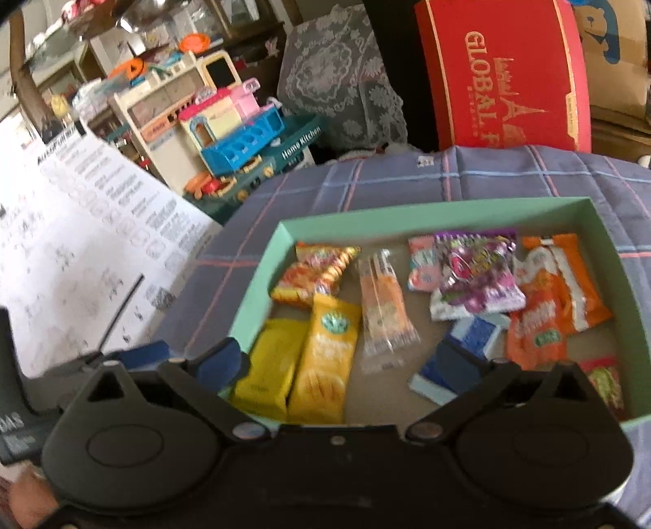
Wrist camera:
- At what distance from the camera does the spot at pixel (x=433, y=134) appear?
A: 31.4 inches
B: 57.7 inches
- A
- Need depth of the spot at pixel (x=225, y=298) from the camera.
A: 16.2 inches
B: 9.7 inches
C: 26.9 inches
D: 44.8 inches
- A
- depth from camera for the spot at pixel (x=291, y=351)
A: 5.4 inches
B: 23.8 inches
C: 2.5 inches
D: 11.3 inches
- D
- Do you think the spot at pixel (x=358, y=269) or the spot at pixel (x=405, y=115) is closer to the camera?
A: the spot at pixel (x=358, y=269)
B: the spot at pixel (x=405, y=115)
- A
- Looking at this photo, would you say the spot at pixel (x=188, y=149) is nearer to the camera than the spot at pixel (x=299, y=351)?
A: Yes
B: No
- B
- Work out how far the spot at pixel (x=299, y=351) is from the spot at pixel (x=433, y=134).
A: 47.7 inches
B: 30.4 inches
C: 19.4 inches
- B
- Report the point-to-point distance between the spot at pixel (x=225, y=298) and the spot at pixel (x=358, y=269).
A: 7.8 inches
B: 11.6 inches
- A
- distance from the spot at pixel (x=188, y=149) to the spot at pixel (x=291, y=351)?
A: 65.8 inches
B: 33.1 inches
C: 131.1 inches
- B
